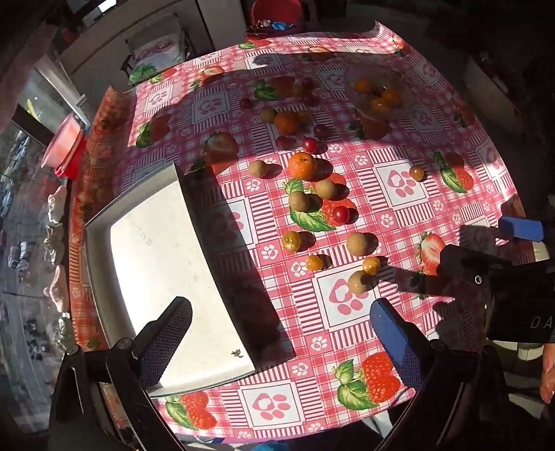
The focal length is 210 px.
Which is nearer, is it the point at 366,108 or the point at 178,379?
the point at 178,379

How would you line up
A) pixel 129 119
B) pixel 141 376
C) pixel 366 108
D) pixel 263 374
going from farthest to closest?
1. pixel 129 119
2. pixel 366 108
3. pixel 263 374
4. pixel 141 376

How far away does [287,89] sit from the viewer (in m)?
0.33

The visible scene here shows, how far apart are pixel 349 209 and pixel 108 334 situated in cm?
38.9

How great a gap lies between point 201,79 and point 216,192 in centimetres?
31.3

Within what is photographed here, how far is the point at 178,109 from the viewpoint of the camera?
34.3 centimetres

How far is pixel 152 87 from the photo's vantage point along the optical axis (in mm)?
381

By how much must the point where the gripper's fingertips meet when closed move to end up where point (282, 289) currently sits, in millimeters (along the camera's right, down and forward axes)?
(3, 27, 119)

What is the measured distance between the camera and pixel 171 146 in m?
0.32

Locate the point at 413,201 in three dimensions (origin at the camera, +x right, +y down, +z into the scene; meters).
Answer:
(0.190, -0.050, 0.259)

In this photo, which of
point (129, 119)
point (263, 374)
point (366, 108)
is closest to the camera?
point (263, 374)

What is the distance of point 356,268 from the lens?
247mm

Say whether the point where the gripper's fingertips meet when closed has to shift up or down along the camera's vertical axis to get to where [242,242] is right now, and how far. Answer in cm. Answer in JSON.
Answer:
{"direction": "up", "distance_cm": 2.8}

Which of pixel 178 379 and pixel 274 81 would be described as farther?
pixel 274 81

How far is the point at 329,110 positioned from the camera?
1.005ft

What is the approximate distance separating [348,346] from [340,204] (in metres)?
0.18

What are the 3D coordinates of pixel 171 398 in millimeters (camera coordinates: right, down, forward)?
(-162, 241, 222)

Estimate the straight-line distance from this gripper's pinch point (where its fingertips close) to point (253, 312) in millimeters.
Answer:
132

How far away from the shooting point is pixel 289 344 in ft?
0.77

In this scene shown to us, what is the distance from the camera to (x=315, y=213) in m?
0.27

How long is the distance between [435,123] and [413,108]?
5.1cm

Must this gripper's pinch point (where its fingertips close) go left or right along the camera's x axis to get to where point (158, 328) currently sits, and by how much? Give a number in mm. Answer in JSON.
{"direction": "left", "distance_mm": 52}

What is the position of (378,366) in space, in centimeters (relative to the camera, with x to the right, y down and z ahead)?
(12.5, 16.3, 21.4)

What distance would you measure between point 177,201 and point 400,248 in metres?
0.32

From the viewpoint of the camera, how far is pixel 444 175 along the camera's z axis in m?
0.26

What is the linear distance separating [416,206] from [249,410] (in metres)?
0.36
